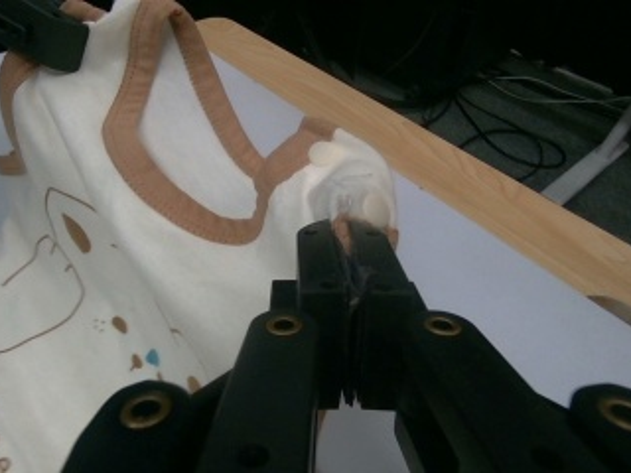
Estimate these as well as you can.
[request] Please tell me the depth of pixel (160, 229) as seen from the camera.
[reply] 154 millimeters
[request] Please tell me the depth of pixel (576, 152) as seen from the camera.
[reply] 1503 millimeters
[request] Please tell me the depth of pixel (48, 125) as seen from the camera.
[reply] 181 millimeters
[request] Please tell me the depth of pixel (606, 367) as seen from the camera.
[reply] 239 millimeters
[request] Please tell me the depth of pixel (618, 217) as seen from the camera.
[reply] 1306 millimeters
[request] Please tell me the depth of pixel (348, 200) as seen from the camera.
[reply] 103 millimeters
